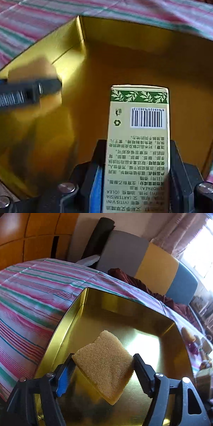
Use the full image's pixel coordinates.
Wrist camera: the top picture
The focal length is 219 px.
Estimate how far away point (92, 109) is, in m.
0.27
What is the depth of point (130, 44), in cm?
35.2
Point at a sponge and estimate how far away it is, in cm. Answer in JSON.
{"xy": [33, 68], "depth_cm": 19.7}
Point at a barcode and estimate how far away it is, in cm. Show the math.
Location: (148, 118)
Endpoints: (130, 117), (164, 118)
Apparent size = sqrt((164 - 130)^2 + (118 - 117)^2) = 34 px
Actual size: about 1.6 cm
Depth = focal length * actual size / apparent size = 219 * 1.6 / 34 = 10.3 cm
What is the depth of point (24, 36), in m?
0.42
